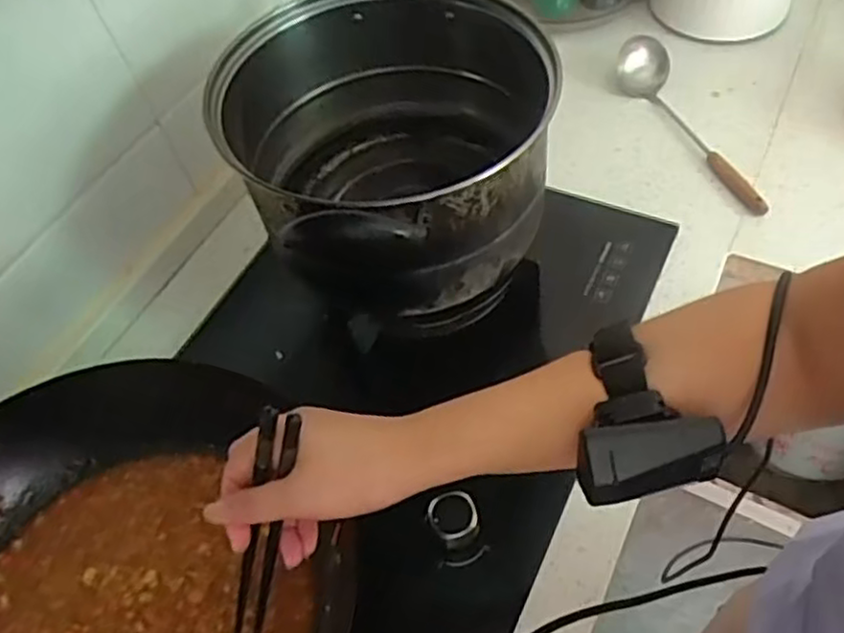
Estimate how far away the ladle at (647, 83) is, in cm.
84.9
